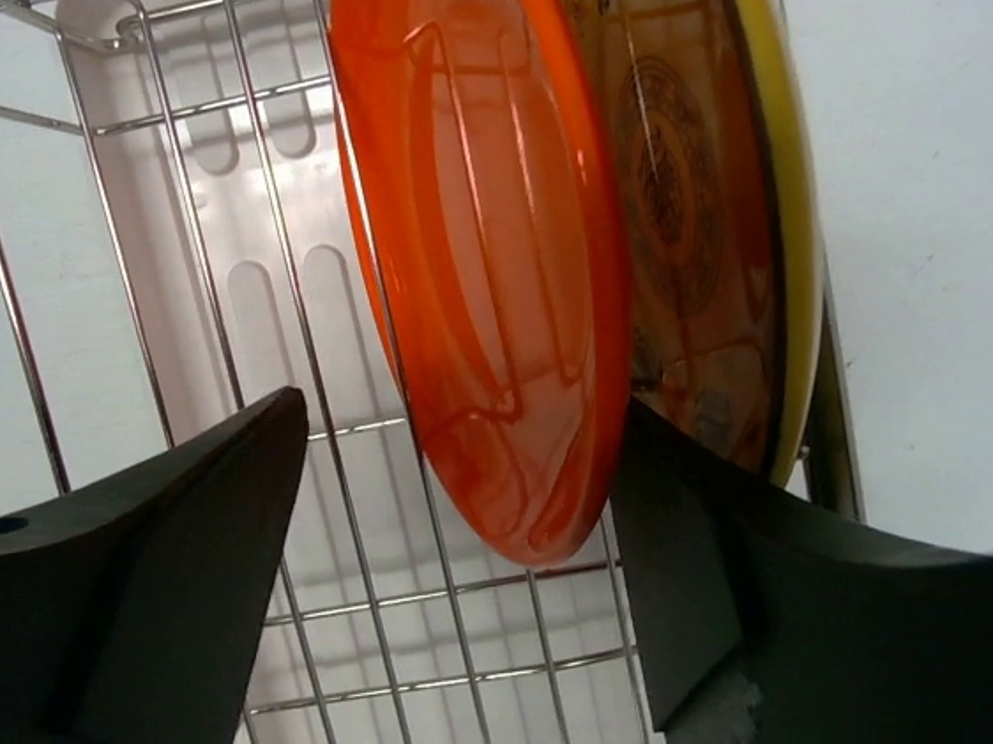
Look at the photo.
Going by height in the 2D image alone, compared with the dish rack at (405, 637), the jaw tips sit higher.
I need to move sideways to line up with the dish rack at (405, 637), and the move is 0.023 metres to the left.
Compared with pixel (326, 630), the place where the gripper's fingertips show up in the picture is higher.
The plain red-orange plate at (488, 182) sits 0.144 metres from the camera.
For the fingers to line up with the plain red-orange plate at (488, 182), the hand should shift 0.007 metres to the right.
